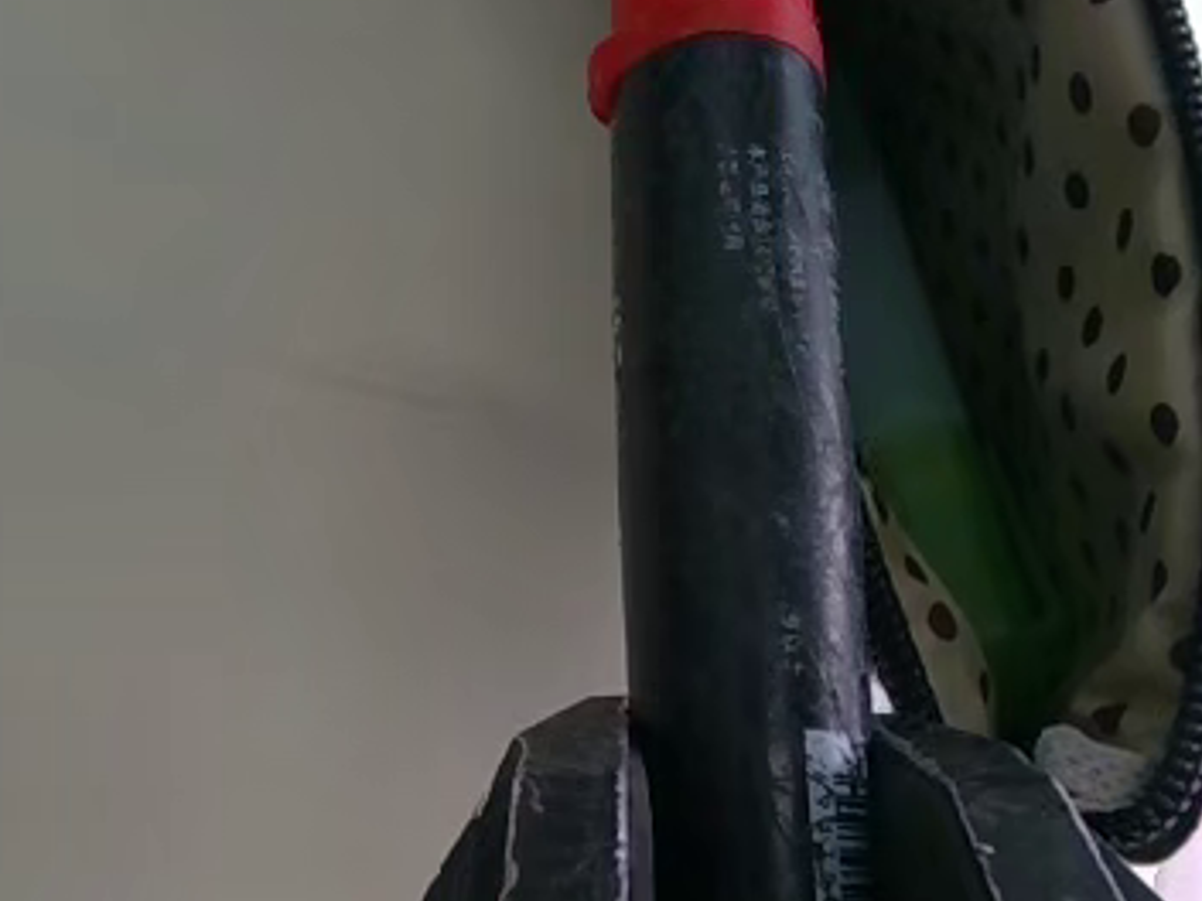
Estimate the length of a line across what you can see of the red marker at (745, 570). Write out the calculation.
Physical size ≈ 1.7 cm
Edges: (623, 578), (862, 564)
Apparent size = √((862 − 623)² + (578 − 564)²) = 239 px
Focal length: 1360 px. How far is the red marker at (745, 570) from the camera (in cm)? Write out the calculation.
Distance = focal length × physical size / apparent size = 1360 × 1.7 / 239 = 9.7 cm
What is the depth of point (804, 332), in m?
0.099
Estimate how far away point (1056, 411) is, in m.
0.151
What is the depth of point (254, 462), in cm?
15.1
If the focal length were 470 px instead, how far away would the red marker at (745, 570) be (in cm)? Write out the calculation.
Distance = focal length × physical size / apparent size = 470 × 1.7 / 239 = 3.3 cm
